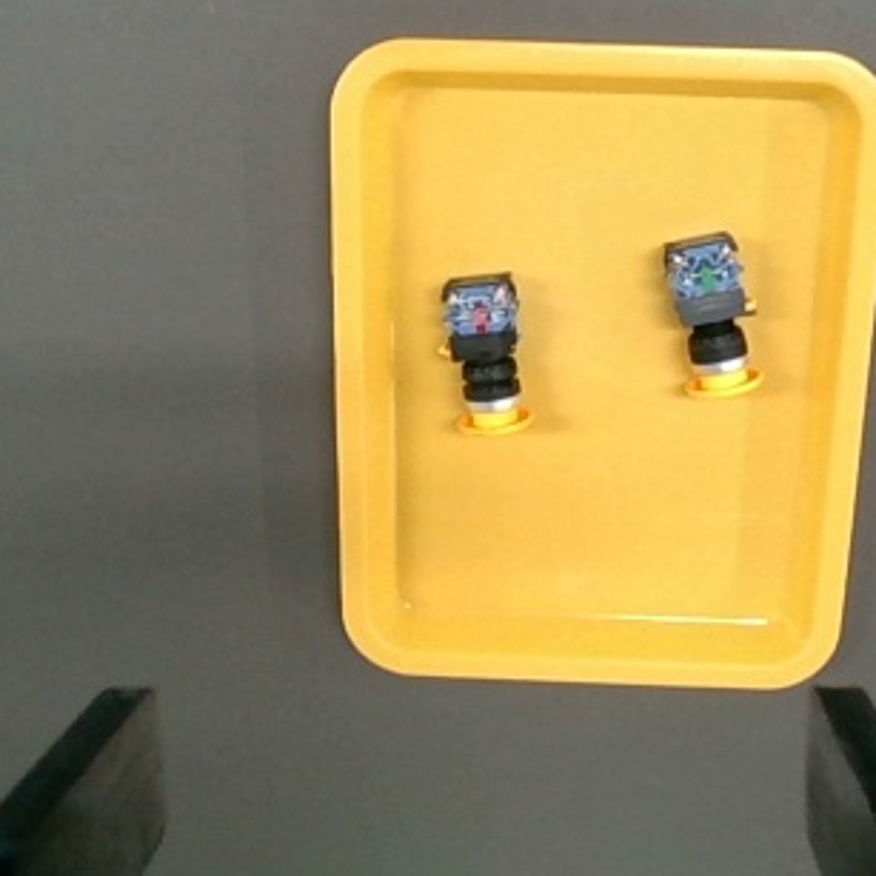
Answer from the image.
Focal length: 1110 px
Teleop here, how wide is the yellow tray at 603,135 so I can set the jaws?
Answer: It's about 0.268 metres across.
